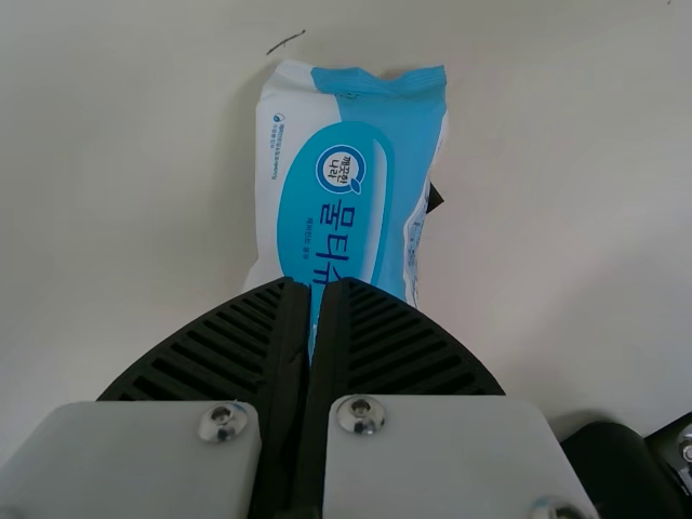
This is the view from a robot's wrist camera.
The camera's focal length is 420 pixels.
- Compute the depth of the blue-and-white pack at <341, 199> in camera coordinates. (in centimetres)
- 17.0 cm
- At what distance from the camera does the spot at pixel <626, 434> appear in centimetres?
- 21.1 cm
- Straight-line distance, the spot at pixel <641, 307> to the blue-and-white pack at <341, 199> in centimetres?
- 16.6 cm
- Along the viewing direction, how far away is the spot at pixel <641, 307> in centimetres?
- 21.3 cm
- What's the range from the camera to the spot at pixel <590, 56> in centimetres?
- 20.1 cm
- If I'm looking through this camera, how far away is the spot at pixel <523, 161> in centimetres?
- 21.0 cm
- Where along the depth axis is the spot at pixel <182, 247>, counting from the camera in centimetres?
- 23.2 cm
